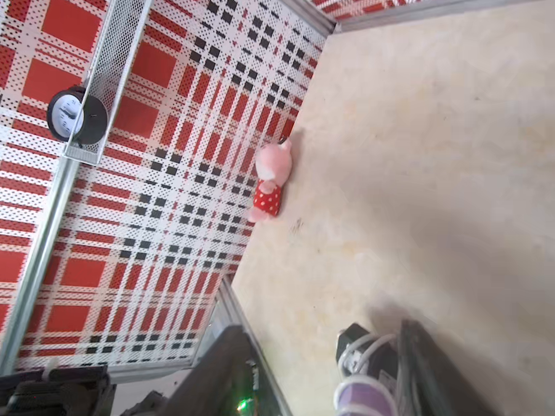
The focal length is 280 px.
The scene depth at point column 442, row 226 is 0.361 meters.
Looking at point column 130, row 134 and point column 201, row 405, the one further back is point column 130, row 134.
Of point column 449, row 164 and point column 50, row 64, the one sitting further away is point column 50, row 64.
The actual distance between point column 449, row 164 and point column 139, row 84 is close to 0.643 meters.
Seen from the camera, point column 139, row 84 lies at a depth of 0.654 meters.
The camera is separated from point column 307, row 99 by 0.732 meters.
